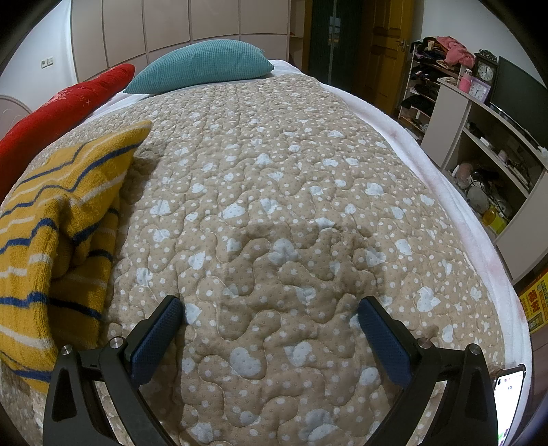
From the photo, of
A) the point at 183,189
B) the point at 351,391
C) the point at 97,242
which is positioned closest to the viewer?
the point at 351,391

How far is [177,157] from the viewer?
19.7 cm

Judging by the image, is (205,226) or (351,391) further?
(205,226)

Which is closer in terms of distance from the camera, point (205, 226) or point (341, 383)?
point (341, 383)

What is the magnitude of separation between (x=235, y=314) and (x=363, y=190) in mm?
135

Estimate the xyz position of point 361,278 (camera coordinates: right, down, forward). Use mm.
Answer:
(53, 25, 114)

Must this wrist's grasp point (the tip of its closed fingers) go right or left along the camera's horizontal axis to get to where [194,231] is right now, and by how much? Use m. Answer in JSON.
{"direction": "left", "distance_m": 0.051}

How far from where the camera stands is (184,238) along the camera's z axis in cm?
13.1

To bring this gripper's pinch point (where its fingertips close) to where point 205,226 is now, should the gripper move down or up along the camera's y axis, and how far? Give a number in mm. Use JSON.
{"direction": "up", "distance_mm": 43}

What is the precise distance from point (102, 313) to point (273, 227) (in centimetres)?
12.6

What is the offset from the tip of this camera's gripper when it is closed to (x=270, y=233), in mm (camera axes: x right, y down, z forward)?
(-1, -38, 2)

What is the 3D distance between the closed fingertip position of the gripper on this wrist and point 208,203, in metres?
0.077

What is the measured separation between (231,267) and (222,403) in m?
0.075

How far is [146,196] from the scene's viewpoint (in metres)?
0.164

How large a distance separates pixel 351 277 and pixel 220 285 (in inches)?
2.93

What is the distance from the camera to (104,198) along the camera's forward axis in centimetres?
12.3

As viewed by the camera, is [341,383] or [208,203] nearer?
[341,383]

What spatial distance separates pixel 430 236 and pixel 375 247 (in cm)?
5.9

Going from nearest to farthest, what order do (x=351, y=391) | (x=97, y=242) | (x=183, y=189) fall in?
1. (x=351, y=391)
2. (x=97, y=242)
3. (x=183, y=189)

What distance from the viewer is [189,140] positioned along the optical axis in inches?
8.50

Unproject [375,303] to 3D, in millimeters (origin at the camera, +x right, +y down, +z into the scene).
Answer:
(52, 33, 91)

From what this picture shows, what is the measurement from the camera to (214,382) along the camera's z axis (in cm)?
8.3

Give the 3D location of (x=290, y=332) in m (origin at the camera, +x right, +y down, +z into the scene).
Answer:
(0.010, 0.048, 0.097)

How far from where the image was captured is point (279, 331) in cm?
9.8

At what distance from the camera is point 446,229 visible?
13.7 cm

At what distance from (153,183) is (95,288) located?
11.4cm

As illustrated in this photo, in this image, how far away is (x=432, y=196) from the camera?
16.1cm
